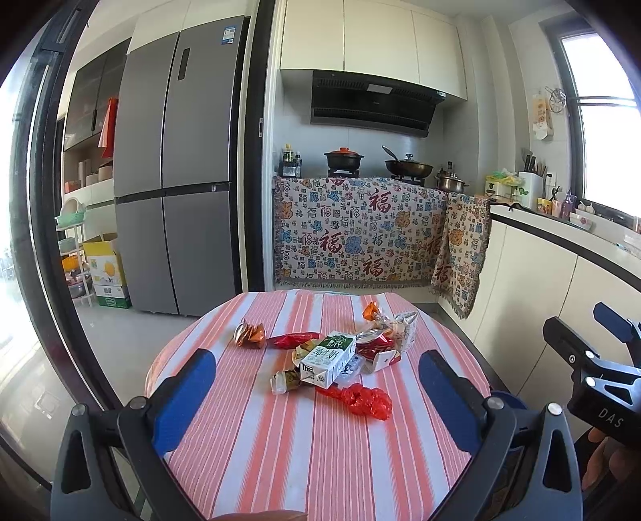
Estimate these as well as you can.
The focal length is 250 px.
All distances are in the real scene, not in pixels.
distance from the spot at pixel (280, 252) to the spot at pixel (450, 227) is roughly 95 cm
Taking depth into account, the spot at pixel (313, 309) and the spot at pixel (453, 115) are 175 cm apart.
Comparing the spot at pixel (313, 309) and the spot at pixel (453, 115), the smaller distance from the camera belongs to the spot at pixel (313, 309).
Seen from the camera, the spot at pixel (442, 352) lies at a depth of 48 cm.
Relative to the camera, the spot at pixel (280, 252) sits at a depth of 132 cm.
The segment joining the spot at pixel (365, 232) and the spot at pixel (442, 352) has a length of 87 cm.
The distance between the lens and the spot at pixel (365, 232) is 126 cm.
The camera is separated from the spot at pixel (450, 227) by 119 cm.
